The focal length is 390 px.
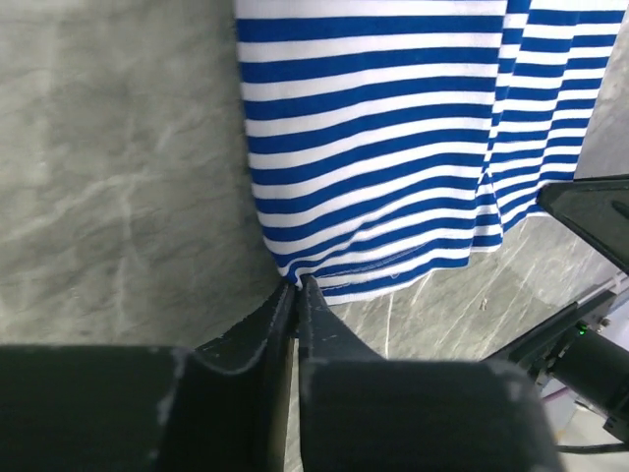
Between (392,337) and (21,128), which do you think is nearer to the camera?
(21,128)

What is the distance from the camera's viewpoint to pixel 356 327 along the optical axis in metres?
0.19

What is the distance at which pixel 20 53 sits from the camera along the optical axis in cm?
7.9

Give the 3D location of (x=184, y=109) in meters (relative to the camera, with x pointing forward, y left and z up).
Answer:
(0.102, 0.034, 0.034)

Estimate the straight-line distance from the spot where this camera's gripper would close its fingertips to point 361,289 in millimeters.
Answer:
30

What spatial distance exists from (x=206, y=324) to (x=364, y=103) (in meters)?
0.09

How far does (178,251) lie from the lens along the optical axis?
0.392ft

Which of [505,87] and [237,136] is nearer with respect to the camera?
[237,136]

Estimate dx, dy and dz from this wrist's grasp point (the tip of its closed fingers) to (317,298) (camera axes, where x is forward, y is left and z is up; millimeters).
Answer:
(-32, -7, 0)

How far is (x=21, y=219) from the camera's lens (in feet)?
0.30

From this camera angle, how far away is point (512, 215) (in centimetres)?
21.0

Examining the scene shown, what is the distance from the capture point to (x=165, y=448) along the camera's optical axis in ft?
0.12

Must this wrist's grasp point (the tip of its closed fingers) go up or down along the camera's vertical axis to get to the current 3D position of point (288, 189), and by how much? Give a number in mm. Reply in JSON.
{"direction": "up", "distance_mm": 33}

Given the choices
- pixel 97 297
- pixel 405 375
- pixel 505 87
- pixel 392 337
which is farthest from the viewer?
pixel 392 337

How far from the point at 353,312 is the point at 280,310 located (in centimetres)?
8.4

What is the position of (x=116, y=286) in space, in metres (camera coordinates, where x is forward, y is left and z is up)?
(0.113, 0.058, -0.014)

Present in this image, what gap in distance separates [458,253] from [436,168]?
4.8 cm

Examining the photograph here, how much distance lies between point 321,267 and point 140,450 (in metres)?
0.12

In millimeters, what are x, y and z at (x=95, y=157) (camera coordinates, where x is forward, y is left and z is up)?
(95, 54, 20)

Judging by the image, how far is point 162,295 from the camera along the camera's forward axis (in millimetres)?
123

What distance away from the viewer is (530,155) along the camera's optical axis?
0.626 ft

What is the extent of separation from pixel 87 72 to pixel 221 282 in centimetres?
7.4

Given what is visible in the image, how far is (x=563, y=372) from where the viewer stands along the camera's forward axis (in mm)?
380

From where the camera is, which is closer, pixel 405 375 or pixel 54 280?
pixel 405 375

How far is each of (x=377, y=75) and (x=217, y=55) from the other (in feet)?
0.16

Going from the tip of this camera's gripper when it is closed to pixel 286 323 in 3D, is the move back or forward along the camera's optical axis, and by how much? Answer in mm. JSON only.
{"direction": "back", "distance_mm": 35}

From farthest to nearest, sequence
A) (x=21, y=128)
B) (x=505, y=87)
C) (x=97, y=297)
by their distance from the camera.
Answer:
1. (x=505, y=87)
2. (x=97, y=297)
3. (x=21, y=128)
